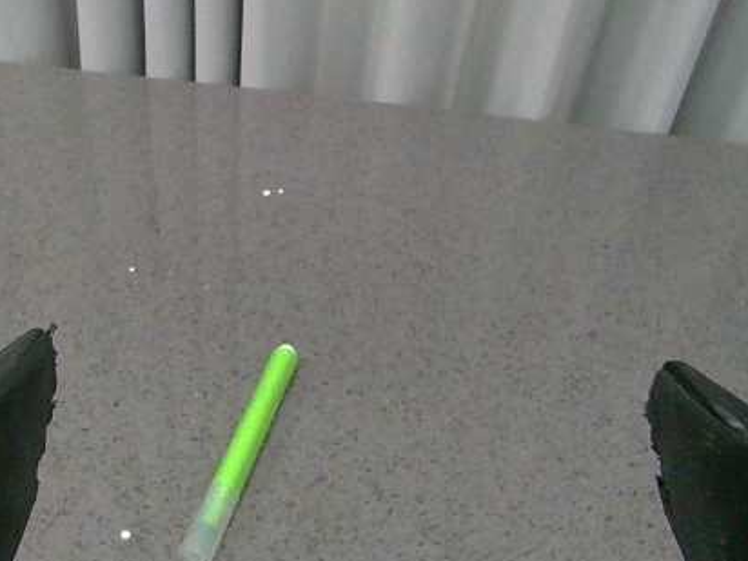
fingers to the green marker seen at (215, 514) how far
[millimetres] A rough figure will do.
259 mm
